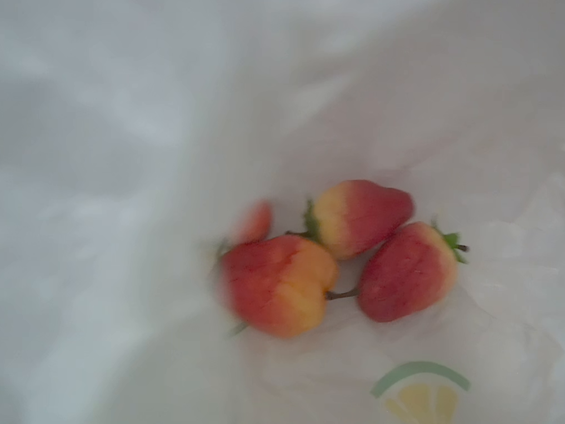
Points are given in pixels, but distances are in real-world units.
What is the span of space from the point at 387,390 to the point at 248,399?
0.282 feet

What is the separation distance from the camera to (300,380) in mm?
218

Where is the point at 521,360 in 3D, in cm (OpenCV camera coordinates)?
(17.3, 10.0, 23.6)

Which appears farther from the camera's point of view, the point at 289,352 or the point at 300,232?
the point at 300,232

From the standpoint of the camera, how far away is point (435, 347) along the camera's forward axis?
23.8cm

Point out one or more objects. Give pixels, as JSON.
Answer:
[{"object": "crinkly white plastic bag", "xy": [22, 213]}]

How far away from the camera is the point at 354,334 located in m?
0.237

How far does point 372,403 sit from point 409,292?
0.229ft

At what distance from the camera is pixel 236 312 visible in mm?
234

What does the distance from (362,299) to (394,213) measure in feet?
0.202

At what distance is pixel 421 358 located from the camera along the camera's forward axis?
9.18 inches

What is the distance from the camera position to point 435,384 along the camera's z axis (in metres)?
0.223

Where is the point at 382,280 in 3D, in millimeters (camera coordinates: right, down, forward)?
(67, 43, 236)

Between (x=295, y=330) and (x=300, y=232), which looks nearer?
(x=295, y=330)

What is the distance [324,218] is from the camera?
25.3cm

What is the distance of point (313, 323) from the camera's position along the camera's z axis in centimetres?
22.4

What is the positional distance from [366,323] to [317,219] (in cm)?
7.5
